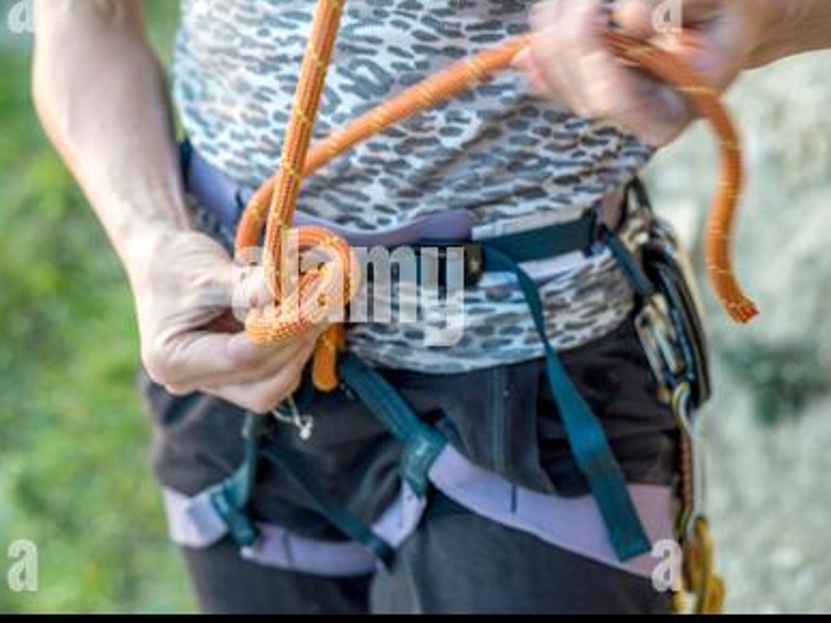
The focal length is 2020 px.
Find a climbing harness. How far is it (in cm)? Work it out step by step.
Position in the image: (415, 435)
Edges: (166, 499), (698, 340)
Size in pixels = sqrt((698 - 166)**2 + (499 - 340)**2) = 555 px
Real size ~ 36.7 cm
Depth = focal length * real size / size in pixels = 2020 * 36.7 / 555 = 133.6 cm
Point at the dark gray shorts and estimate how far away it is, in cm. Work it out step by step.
Position in the image: (447, 531)
Edges: (164, 484), (675, 462)
Size in pixels = sqrt((675 - 164)**2 + (484 - 462)**2) = 511 px
Real size ~ 33.8 cm
Depth = focal length * real size / size in pixels = 2020 * 33.8 / 511 = 133.6 cm
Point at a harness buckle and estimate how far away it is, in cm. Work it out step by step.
Position in the image: (445, 261)
Edges: (417, 254), (484, 269)
Size in pixels = sqrt((484 - 417)**2 + (269 - 254)**2) = 69 px
Real size ~ 4.3 cm
Depth = focal length * real size / size in pixels = 2020 * 4.3 / 69 = 125.9 cm
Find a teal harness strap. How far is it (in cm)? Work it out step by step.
Position in the image: (582, 428)
Edges: (497, 245), (636, 555)
Size in pixels = sqrt((636 - 497)**2 + (555 - 245)**2) = 340 px
Real size ~ 21.8 cm
Depth = focal length * real size / size in pixels = 2020 * 21.8 / 340 = 129.5 cm
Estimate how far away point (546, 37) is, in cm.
104.8
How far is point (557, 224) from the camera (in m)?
1.279
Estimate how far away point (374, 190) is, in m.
1.286
